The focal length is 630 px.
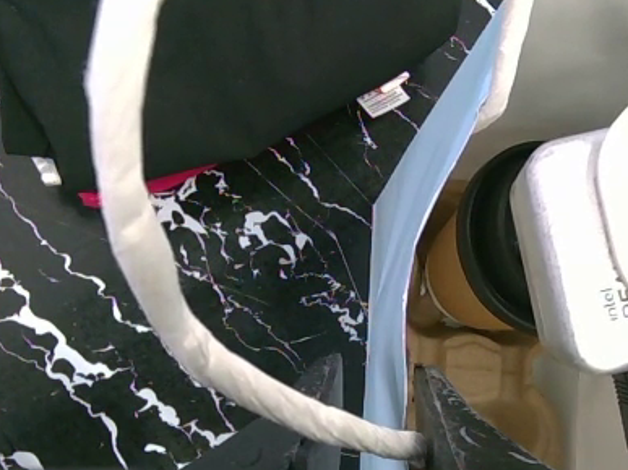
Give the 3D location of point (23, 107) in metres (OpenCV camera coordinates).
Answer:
(-0.144, -0.063, 0.341)

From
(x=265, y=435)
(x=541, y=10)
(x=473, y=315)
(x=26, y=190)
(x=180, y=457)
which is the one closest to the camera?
(x=265, y=435)

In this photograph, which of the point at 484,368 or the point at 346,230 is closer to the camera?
the point at 484,368

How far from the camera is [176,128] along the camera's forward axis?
356mm

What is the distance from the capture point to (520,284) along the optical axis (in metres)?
0.255

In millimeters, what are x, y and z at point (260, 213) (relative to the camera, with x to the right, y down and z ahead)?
(-32, -13, 398)

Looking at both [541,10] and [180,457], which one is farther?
[180,457]

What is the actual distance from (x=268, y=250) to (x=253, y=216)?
0.023 meters

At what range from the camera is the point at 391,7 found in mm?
375

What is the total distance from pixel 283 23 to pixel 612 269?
0.304 metres

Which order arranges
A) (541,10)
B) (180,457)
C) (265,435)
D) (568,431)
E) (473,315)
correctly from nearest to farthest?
(265,435), (541,10), (473,315), (568,431), (180,457)

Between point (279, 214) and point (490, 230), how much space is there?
16.6cm

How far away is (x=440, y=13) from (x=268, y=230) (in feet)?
0.543

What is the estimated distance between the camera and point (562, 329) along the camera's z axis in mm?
104

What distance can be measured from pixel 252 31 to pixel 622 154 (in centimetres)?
29.9

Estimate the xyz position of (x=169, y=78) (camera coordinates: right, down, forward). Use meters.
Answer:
(-0.077, -0.084, 0.364)

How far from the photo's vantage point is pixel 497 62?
11.7 centimetres

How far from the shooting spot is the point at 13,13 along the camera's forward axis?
0.349m

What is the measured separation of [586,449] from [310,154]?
0.788ft

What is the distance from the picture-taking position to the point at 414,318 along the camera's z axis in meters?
0.360

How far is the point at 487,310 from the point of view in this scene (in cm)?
27.5

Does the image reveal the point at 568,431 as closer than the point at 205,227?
Yes

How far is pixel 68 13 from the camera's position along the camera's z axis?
36.0cm
